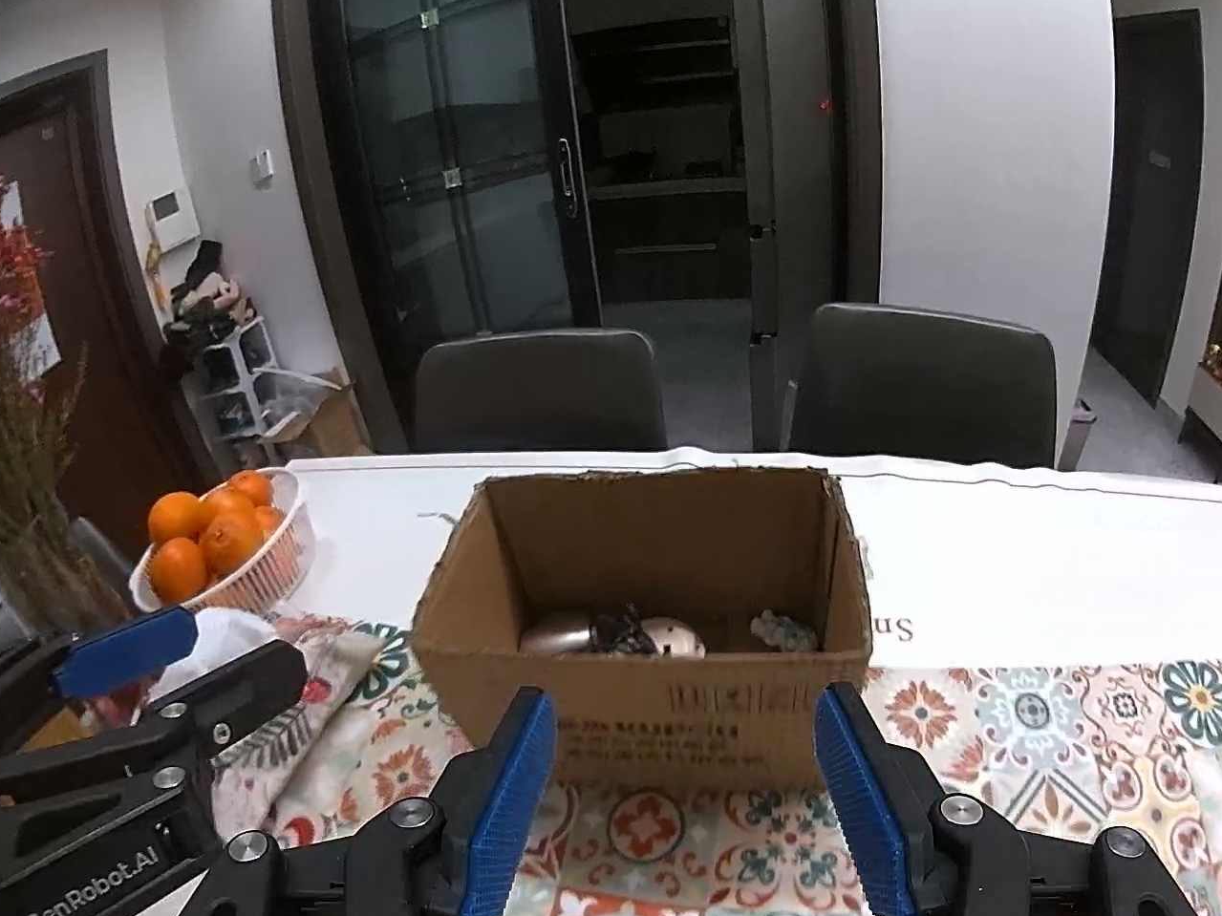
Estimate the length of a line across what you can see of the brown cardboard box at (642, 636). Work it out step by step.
Real size ≈ 19.5 cm
Edge pixels: (642, 474), (642, 783)
Apparent size = 783 - 474 = 309 px
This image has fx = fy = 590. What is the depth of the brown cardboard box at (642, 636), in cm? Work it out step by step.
Depth = focal length · real size / apparent size = 590 · 19.5 / 309 = 37.2 cm
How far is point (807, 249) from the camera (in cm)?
142.2
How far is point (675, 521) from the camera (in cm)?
39.3
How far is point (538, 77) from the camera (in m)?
1.084
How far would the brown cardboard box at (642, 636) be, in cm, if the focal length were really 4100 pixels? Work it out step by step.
Depth = focal length · real size / apparent size = 4100 · 19.5 / 309 = 258.7 cm
